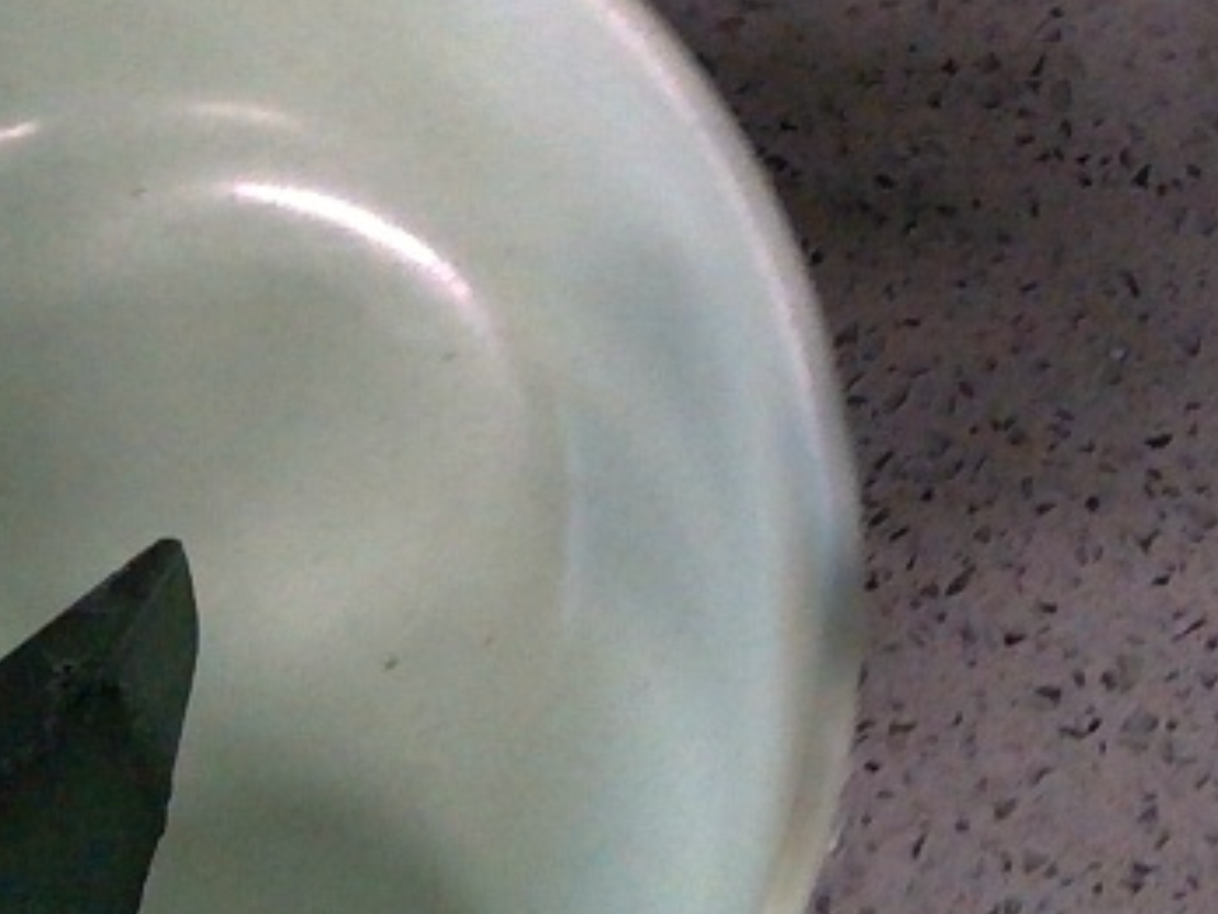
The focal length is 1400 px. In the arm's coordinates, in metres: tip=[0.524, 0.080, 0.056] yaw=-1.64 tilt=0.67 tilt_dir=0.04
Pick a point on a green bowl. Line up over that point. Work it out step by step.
Green bowl: at (71, 145)
Where the gripper would land: (737, 577)
Offset right in the image ≈ -0.071 m
Offset up in the image ≈ 0.040 m
Image right, in the arm's axes = (cos(yaw), sin(yaw)) = (cos(-1.64), sin(-1.64)) = (-0.069, -0.998)
Image up, in the arm's axes = (-sin(yaw), cos(yaw)) = (0.998, -0.069)
Move = offset right · image right + offset up · image up = -0.071 · (-0.069, -0.998) + 0.040 · (0.998, -0.069) = (0.045, 0.068) m
Goal = tip + move = (0.524, 0.080) + (0.045, 0.068) = (0.569, 0.148) m
Length of the move = √(0.045² + 0.068²) = 0.082 m
Lined up before moving (within 0.02 m)? 0.082 ≥ 0.02, so no
